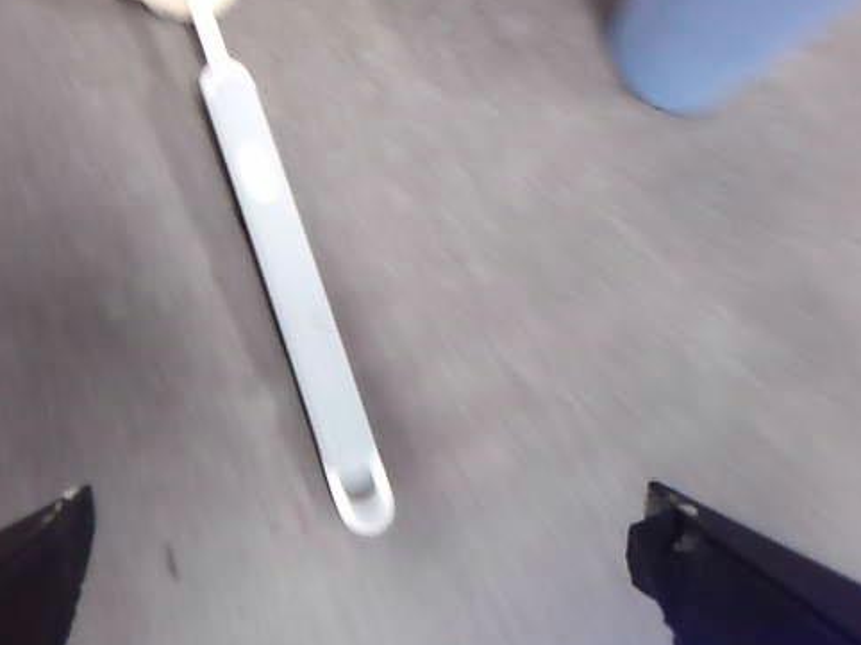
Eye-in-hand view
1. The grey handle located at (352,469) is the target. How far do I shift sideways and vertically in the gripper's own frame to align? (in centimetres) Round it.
Left 1 centimeter, then down 6 centimeters.
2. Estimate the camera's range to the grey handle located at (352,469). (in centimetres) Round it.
27 centimeters.
